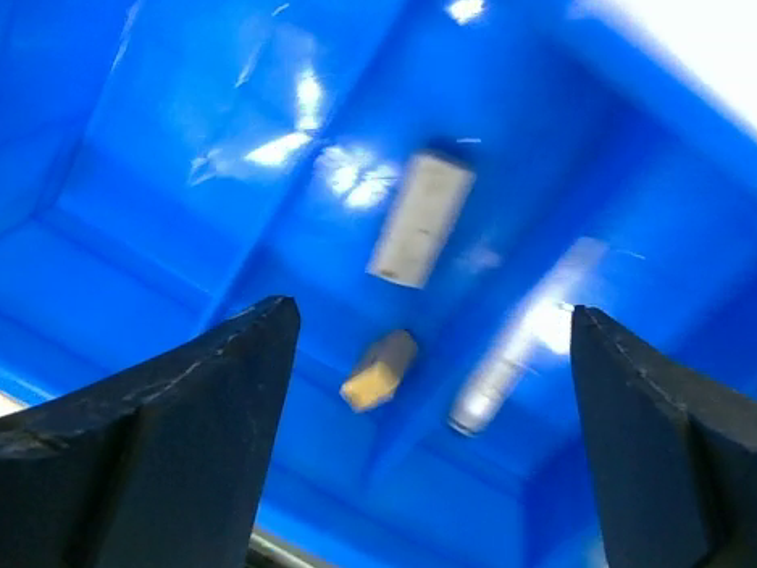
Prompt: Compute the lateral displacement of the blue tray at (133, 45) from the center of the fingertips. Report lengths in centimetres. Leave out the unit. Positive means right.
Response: -11

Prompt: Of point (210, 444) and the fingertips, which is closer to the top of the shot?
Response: the fingertips

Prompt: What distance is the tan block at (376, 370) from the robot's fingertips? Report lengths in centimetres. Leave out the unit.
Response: 11

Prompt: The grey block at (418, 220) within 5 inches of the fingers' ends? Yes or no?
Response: yes

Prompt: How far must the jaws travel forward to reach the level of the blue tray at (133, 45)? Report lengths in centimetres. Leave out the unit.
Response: 12

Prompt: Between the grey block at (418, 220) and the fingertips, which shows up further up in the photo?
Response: the grey block at (418, 220)

